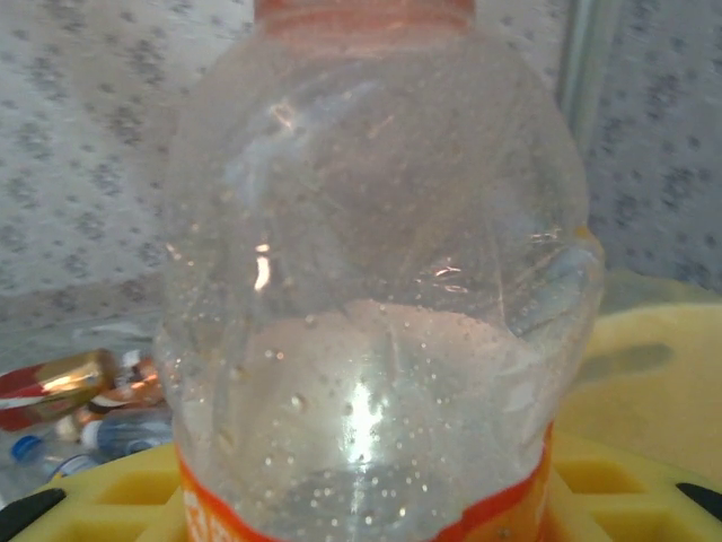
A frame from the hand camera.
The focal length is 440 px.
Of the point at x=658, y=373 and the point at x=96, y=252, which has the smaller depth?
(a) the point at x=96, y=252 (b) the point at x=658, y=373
b
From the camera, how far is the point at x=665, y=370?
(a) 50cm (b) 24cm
b
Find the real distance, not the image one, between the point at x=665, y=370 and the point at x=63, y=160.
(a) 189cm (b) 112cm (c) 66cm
c
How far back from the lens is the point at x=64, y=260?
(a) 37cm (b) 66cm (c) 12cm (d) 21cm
b
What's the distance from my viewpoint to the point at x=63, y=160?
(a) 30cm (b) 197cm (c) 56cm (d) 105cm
c
